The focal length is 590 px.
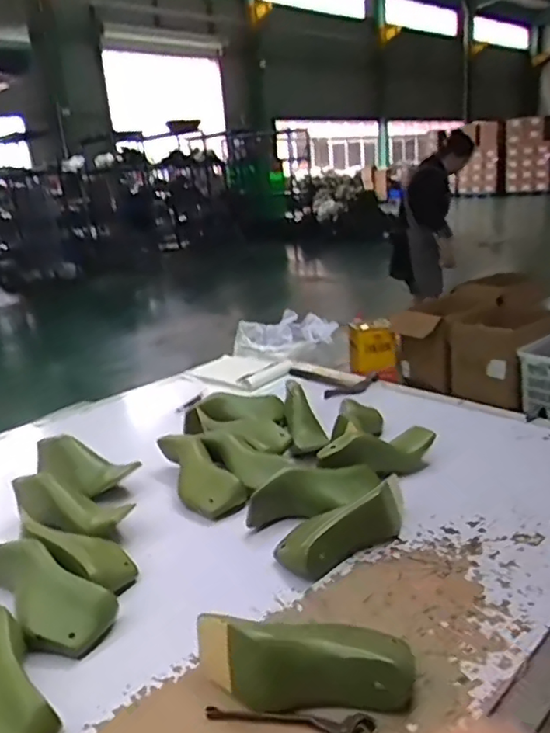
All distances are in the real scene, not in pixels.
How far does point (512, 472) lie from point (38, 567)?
82.4 cm

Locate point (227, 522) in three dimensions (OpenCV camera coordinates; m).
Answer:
(-0.073, 0.239, 0.899)

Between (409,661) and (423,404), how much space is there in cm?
70.1

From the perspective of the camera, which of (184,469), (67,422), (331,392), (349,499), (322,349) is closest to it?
(349,499)

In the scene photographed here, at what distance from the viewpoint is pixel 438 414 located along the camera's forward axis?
3.986ft

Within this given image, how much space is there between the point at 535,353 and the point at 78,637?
1999 millimetres

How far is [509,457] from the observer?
109.8cm

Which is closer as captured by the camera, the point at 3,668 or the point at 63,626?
the point at 3,668

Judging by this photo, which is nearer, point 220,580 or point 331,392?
point 220,580

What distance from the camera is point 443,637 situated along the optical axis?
661 millimetres

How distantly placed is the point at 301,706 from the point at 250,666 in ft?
0.20

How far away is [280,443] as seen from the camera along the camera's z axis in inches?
42.41

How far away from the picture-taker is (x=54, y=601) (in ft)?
2.32

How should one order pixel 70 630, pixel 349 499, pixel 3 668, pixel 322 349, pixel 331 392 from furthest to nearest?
pixel 322 349 → pixel 331 392 → pixel 349 499 → pixel 70 630 → pixel 3 668

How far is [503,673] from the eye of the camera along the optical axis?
0.60 m

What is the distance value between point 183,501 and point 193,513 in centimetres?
3.8

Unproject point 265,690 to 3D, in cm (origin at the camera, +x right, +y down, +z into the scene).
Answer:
(-0.9, 31.7, 57.3)

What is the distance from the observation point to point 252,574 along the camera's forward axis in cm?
79.3

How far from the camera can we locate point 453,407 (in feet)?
3.92

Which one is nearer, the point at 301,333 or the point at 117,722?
the point at 117,722

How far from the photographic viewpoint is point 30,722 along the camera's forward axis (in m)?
0.56

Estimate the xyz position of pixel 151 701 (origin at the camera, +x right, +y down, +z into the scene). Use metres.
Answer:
(-0.130, 0.353, 0.616)

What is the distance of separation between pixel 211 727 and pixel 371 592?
25.5cm
